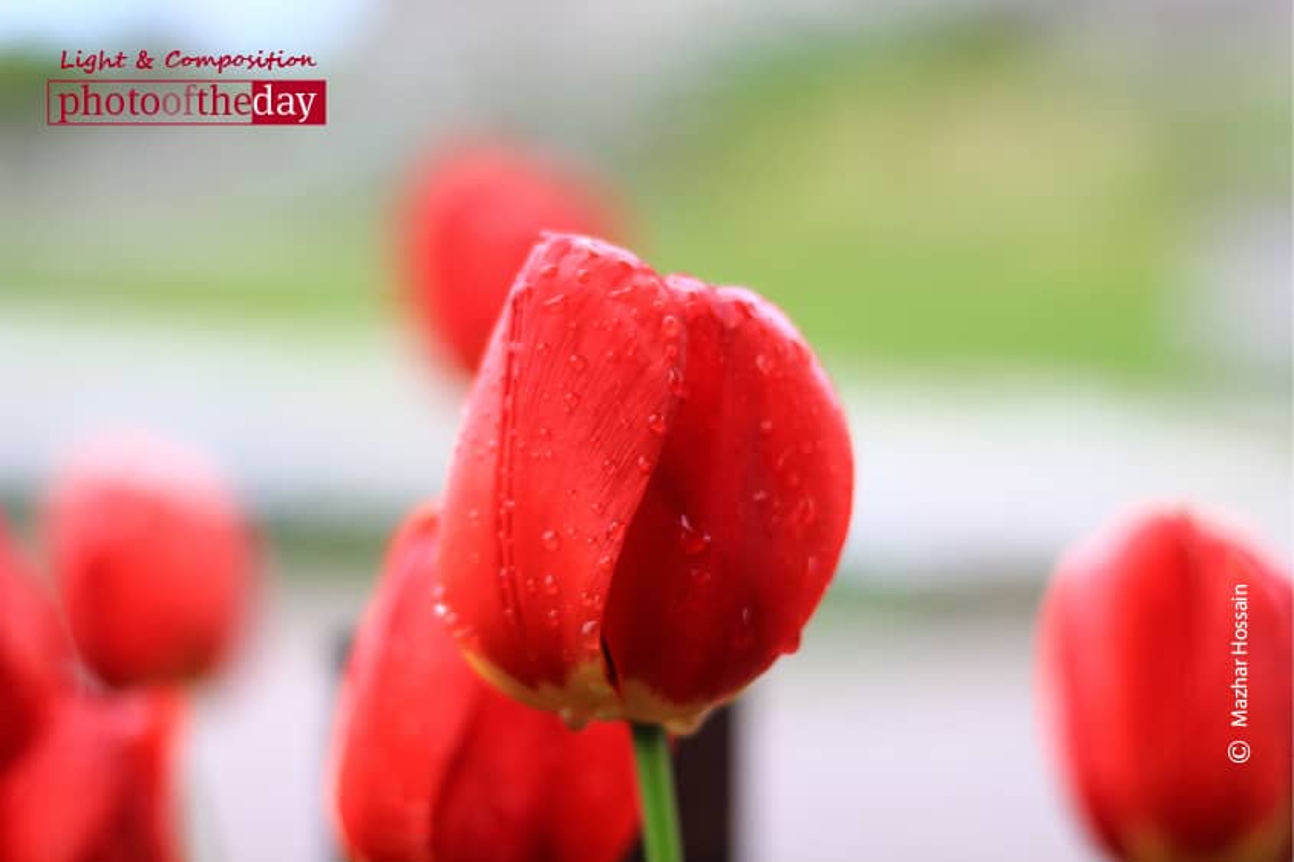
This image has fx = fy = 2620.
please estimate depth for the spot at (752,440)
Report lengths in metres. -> I'd say 0.367 m.
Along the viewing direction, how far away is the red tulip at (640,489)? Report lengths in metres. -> 0.358 m.
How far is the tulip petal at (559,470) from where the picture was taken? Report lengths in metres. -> It's 0.360 m away.
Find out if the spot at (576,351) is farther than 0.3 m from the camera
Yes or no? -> yes
